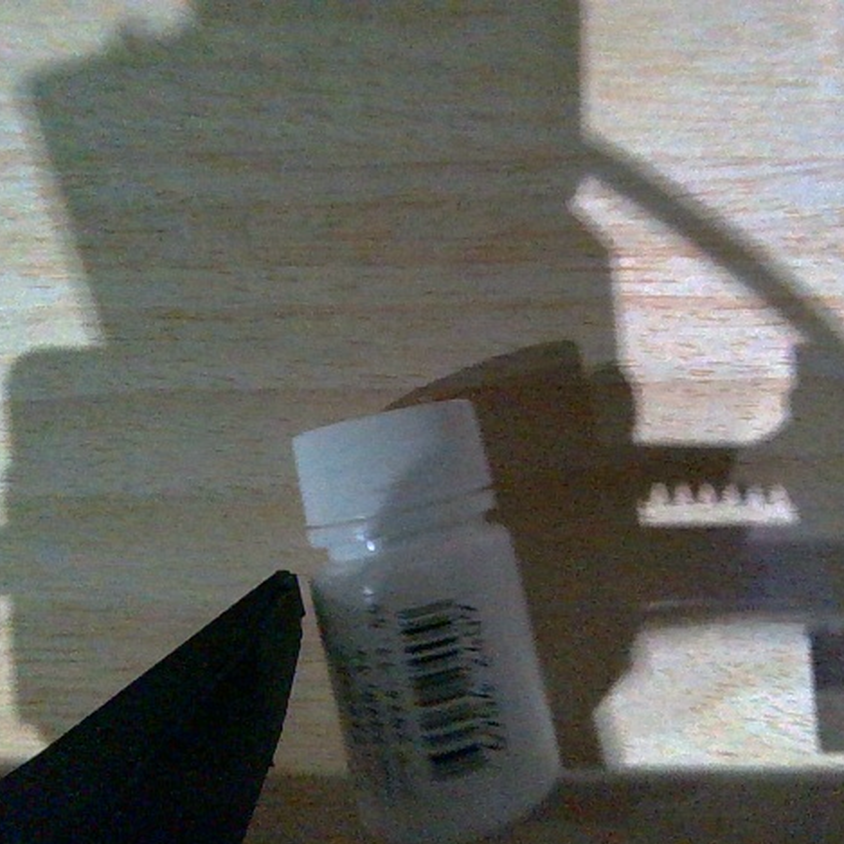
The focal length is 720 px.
What's the distance from my viewpoint to the medicine bottle at pixel (427, 621) (metres)?
Its depth is about 0.08 meters.
Determine the left-right offset of the medicine bottle at pixel (427, 621) from the fingertips. Report lengths in metres.
For the medicine bottle at pixel (427, 621): 0.02 meters to the left.
